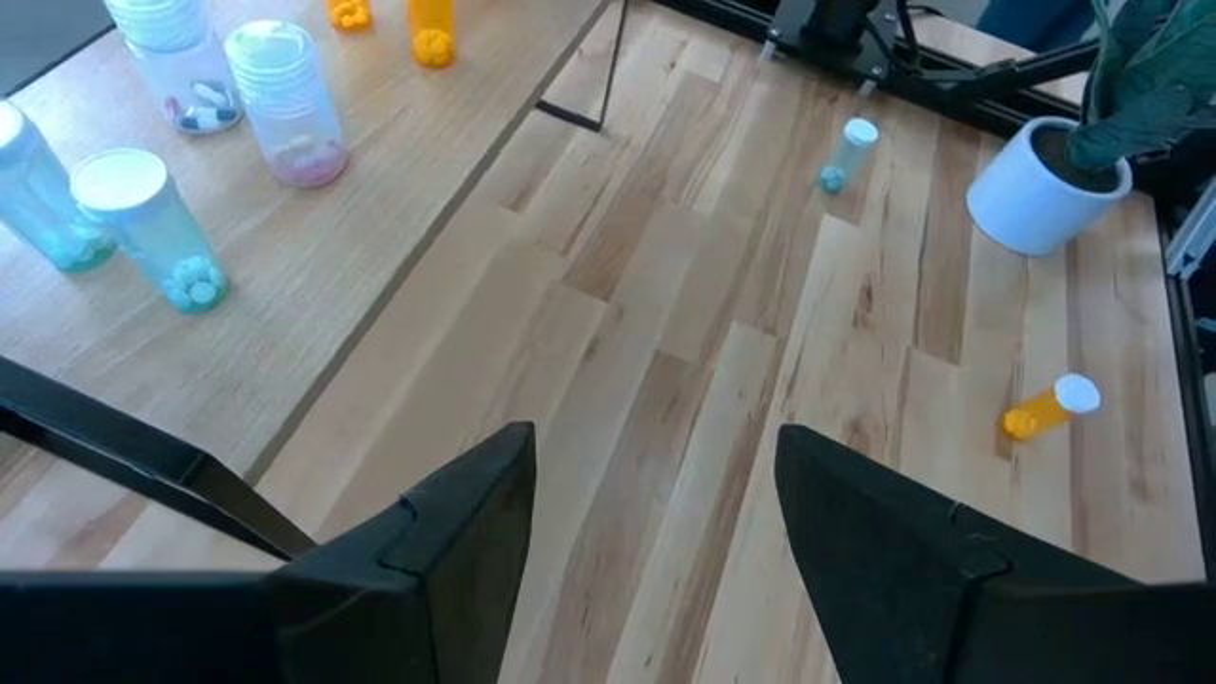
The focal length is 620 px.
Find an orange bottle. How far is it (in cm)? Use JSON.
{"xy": [1070, 399], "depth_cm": 39.8}
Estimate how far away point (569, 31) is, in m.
0.363
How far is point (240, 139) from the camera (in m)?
0.284
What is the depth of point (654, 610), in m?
0.353
